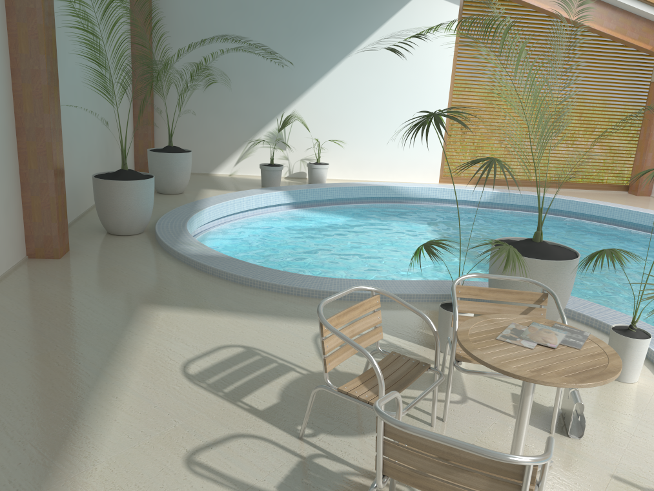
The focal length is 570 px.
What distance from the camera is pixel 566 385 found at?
223 centimetres

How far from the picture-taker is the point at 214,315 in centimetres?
444

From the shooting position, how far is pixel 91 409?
3113 mm

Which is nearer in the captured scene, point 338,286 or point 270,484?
point 270,484

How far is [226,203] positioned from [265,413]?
5.30 meters

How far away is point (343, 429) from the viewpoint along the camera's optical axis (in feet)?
10.1

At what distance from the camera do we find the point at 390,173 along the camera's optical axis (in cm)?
1106

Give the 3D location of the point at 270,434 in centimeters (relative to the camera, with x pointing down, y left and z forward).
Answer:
(99, 30, 300)

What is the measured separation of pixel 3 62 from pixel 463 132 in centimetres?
1562

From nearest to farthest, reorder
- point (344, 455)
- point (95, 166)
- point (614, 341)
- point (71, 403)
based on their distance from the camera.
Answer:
1. point (344, 455)
2. point (71, 403)
3. point (614, 341)
4. point (95, 166)

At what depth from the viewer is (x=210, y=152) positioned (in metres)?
10.6

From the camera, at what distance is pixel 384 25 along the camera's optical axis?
10.3 meters

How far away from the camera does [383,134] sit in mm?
10841

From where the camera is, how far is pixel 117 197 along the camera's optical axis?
6.15 metres

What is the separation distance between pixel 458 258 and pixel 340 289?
2802 mm

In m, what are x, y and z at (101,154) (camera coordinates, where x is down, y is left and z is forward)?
(-1.27, 3.14, 7.99)

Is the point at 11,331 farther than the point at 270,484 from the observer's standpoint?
Yes

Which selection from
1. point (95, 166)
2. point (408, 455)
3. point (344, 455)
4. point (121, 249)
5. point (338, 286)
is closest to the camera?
point (408, 455)

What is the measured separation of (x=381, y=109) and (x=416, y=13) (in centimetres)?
178

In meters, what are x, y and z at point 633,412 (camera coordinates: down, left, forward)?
(1.00, -1.84, 3.44)

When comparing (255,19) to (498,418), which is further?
(255,19)

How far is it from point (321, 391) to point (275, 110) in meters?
7.85

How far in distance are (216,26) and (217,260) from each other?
6028 millimetres
